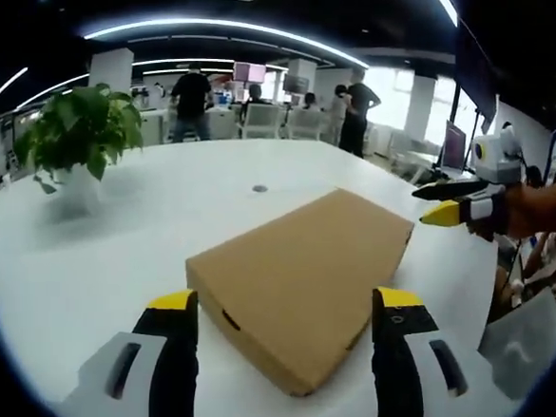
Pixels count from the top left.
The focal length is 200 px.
> From the camera, how far is the large white table at (163,225)?
The depth is 0.35 m.
> When you look at this photo, can you tell me which of the two, the brown cardboard shoe box at (301,276) or the spot at (218,65), is positioned farther away from the camera that took it?
That would be the spot at (218,65).
> Estimate how far from the lens the spot at (411,169) is.
Its depth is about 2.12 m.
> Tell me by how much the spot at (425,81) is farther from the camera than the spot at (278,260).
Just about 2.90 m.
> Tell me if the spot at (235,52) is farther away than the spot at (421,157).
yes
> Between the brown cardboard shoe box at (301,276) and the large white table at (163,225), how far is it?
Around 0.30 m.
> camera to the spot at (247,35) distance pls
Maybe 3.54 m.
> Calculate the distance from the spot at (247,35) to the spot at (218,65).
It comes to 1.82 m.
